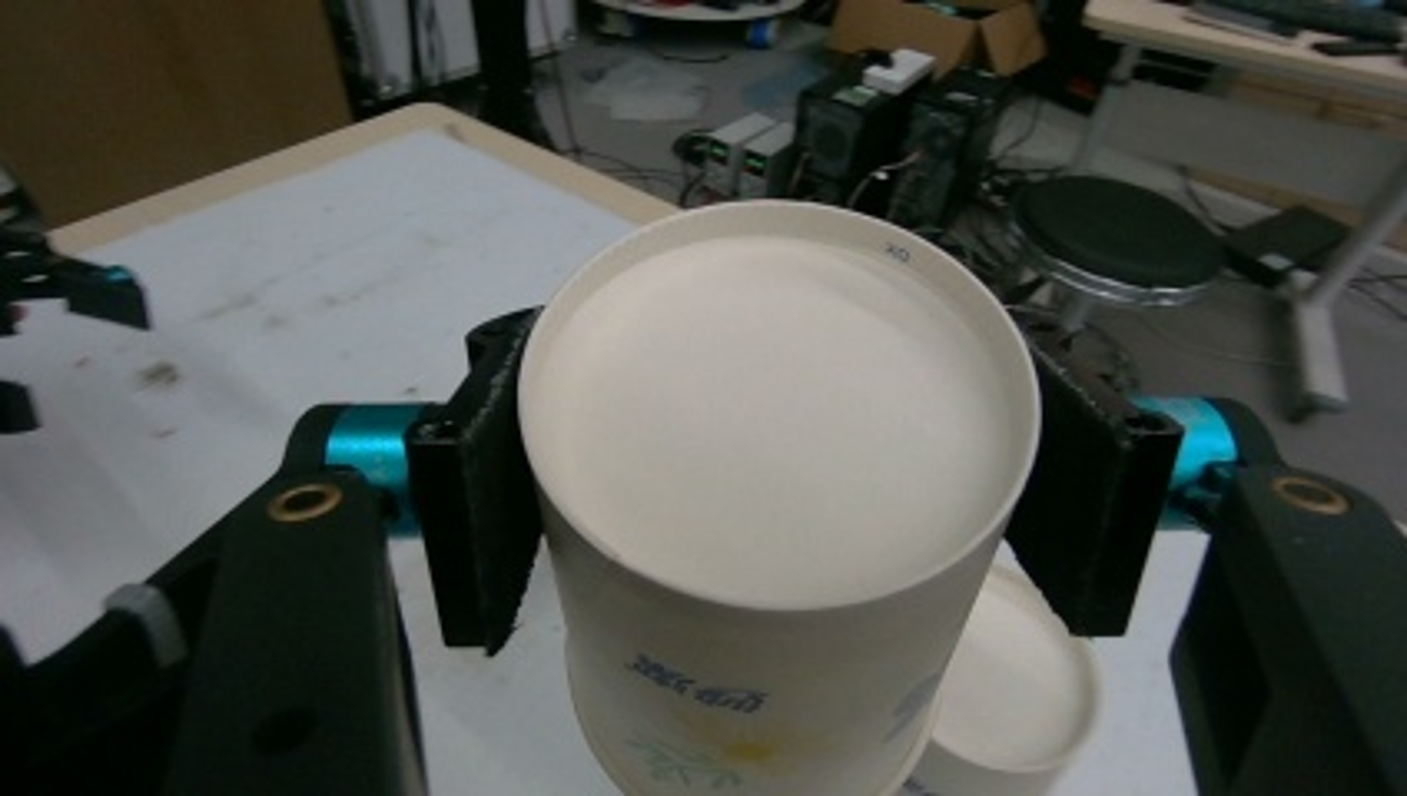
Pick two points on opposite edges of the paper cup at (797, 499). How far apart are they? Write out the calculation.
Actual size ≈ 5.0 cm
Edges: (542, 499), (1013, 499)
Size in pixels = 1013 - 542 = 471 px
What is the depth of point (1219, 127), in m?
1.565
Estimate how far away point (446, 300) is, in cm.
52.3
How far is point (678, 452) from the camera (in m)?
0.082
